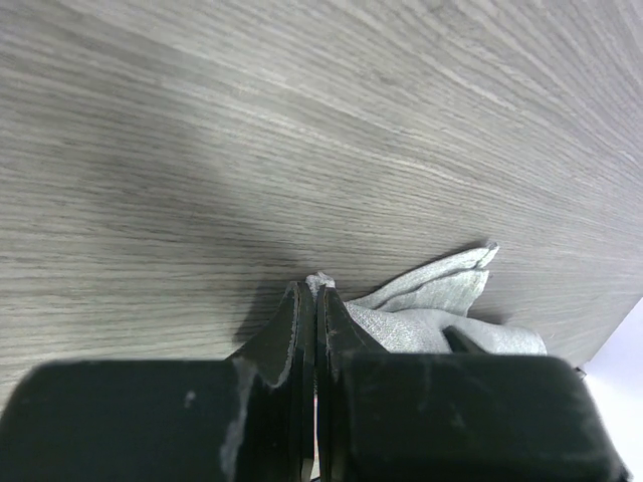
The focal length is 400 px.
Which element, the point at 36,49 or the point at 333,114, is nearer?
the point at 36,49

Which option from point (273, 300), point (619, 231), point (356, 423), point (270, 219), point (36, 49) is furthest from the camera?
point (619, 231)

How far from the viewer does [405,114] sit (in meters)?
0.14

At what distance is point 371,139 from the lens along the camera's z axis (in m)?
0.14

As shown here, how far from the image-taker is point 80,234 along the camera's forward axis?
4.01 inches

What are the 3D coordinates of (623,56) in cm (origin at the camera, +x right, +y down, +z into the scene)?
(16.3, -10.1, 21.1)

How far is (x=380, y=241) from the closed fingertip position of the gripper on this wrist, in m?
0.04

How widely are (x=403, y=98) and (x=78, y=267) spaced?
4.56 inches

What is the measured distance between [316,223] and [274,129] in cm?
4.2

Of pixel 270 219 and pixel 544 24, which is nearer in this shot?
pixel 270 219

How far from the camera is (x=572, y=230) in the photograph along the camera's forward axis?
11.95 inches

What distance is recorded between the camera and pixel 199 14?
0.09 m

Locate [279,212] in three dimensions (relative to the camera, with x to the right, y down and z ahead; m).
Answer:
(-0.015, -0.010, 0.135)

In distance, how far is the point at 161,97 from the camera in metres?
0.10

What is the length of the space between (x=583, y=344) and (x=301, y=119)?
64.0 cm

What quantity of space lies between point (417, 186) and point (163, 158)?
4.15 inches

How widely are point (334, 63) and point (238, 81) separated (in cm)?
3.1

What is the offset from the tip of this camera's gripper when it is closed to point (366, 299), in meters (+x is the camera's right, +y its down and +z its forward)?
(0.024, 0.009, 0.039)

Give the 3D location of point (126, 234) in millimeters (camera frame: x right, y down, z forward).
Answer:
(-54, -2, 109)

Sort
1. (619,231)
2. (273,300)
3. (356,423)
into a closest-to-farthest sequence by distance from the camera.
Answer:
1. (356,423)
2. (273,300)
3. (619,231)

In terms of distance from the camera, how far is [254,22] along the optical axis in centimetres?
9.9

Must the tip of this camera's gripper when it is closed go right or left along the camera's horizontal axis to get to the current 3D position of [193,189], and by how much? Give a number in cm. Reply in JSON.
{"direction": "left", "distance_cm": 3.4}

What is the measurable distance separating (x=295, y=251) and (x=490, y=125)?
4.16 inches

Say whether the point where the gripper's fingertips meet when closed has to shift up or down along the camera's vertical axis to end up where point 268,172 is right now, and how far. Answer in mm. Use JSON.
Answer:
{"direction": "up", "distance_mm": 40}

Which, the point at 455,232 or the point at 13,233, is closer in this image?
the point at 13,233

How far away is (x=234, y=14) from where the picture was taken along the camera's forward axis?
95 millimetres

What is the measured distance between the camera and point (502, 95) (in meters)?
0.17
